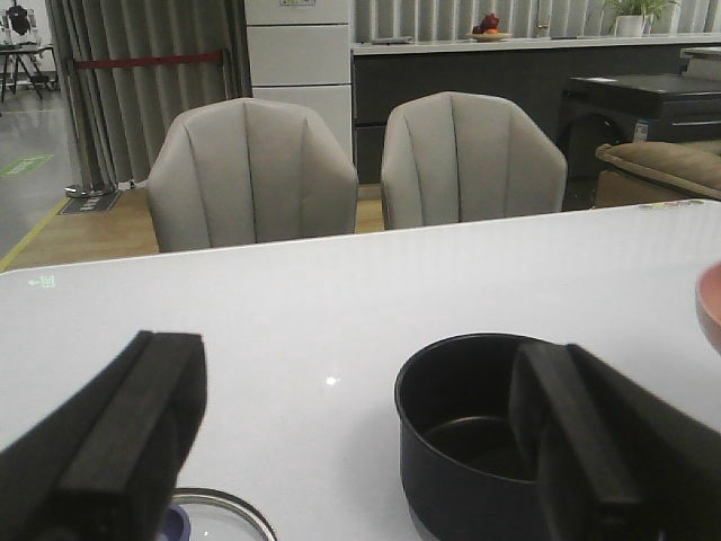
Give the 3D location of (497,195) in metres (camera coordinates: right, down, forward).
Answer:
(0.337, -0.128, 1.374)

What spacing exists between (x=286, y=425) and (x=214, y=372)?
4.84 inches

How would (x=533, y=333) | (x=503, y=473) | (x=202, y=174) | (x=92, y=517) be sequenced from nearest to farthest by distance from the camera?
1. (x=92, y=517)
2. (x=503, y=473)
3. (x=533, y=333)
4. (x=202, y=174)

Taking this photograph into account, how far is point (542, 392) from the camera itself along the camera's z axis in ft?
0.315

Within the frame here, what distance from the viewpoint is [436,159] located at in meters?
1.337

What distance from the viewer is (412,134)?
130.4cm

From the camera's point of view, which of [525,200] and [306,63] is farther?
[306,63]

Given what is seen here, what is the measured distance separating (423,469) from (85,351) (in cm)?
44.0

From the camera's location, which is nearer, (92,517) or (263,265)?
(92,517)

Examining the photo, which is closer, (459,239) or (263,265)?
(263,265)

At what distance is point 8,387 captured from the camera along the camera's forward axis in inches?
22.60

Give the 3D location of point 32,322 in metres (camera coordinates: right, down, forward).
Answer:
(-0.408, 0.093, 0.696)

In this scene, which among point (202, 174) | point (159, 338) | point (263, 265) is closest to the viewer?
point (159, 338)

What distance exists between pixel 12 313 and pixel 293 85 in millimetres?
2155

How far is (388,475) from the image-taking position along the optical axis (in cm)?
45.2

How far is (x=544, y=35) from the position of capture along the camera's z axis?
3343 millimetres

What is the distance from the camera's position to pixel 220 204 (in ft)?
4.043

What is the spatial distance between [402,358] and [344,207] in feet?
2.190

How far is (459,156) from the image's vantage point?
4.478ft

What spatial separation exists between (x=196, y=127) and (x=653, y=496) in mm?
1223

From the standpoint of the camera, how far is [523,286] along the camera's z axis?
760mm

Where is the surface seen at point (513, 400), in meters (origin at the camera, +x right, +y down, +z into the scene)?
(0.031, 0.031, 0.112)

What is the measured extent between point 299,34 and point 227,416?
7.801 ft
